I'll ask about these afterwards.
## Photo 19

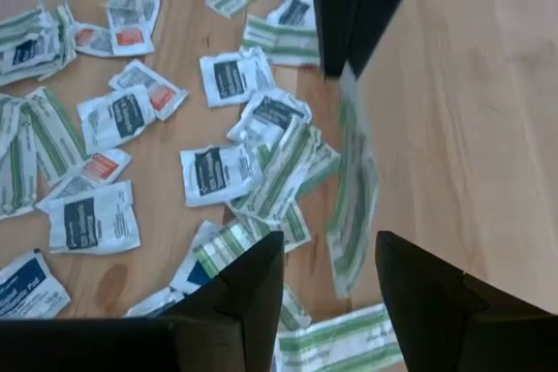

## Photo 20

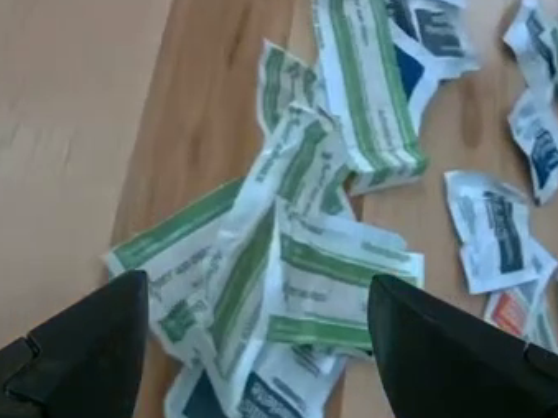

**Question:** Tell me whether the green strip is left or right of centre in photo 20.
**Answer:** Left

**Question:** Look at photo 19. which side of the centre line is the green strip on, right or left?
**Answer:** Right

